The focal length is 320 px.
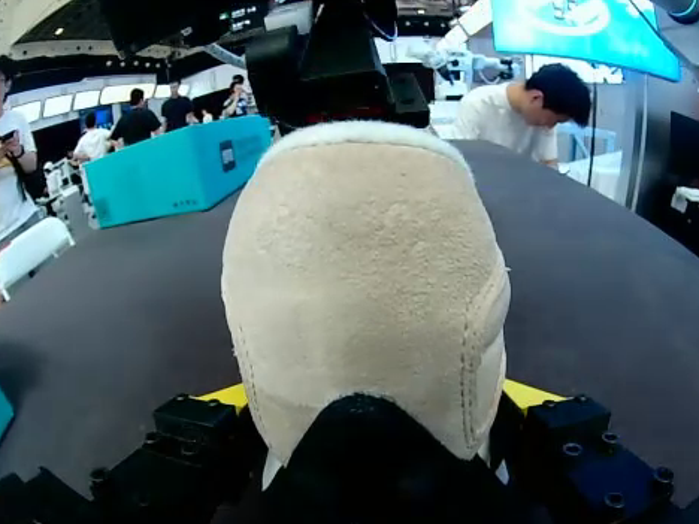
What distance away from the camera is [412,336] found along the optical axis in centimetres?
6.1

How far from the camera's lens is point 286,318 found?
0.066 m

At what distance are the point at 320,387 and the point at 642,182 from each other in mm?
1953

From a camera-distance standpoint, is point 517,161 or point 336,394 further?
point 517,161

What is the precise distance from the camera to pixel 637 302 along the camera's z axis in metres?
0.162

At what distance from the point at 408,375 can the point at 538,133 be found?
1.286 metres

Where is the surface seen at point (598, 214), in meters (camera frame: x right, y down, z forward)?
(0.320, -0.063, 0.314)

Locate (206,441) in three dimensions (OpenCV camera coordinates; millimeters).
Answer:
(-35, 42, 60)

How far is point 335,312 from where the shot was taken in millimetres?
62

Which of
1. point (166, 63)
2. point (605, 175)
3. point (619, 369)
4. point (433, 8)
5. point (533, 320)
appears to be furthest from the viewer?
point (166, 63)

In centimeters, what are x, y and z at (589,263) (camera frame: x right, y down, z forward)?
(20.8, 0.1, 21.8)

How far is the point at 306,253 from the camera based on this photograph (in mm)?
63

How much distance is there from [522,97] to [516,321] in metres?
1.072

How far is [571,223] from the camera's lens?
0.971 ft

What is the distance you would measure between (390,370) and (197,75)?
740.9cm

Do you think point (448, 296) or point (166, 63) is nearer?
point (448, 296)

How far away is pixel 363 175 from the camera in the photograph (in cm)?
6.0

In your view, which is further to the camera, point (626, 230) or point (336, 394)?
point (626, 230)

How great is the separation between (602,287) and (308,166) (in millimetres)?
242

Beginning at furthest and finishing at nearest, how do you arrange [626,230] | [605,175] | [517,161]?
[605,175] → [517,161] → [626,230]

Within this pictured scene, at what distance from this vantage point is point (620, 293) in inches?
6.91

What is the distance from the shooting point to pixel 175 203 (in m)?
0.468

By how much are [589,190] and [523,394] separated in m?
0.493
